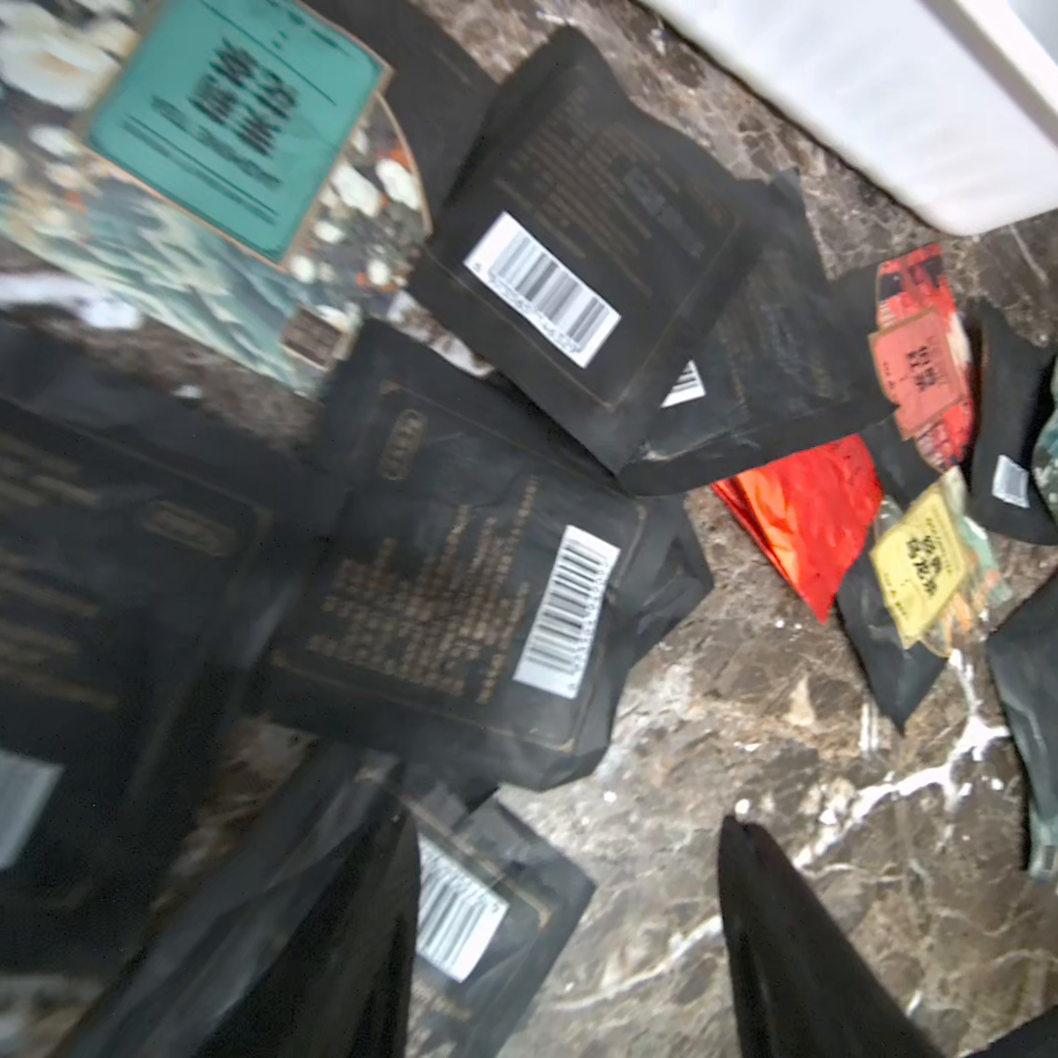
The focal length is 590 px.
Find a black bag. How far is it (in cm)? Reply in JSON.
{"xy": [589, 258], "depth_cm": 14.4}
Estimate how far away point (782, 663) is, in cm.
18.7
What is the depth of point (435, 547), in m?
0.13
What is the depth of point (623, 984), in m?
0.15
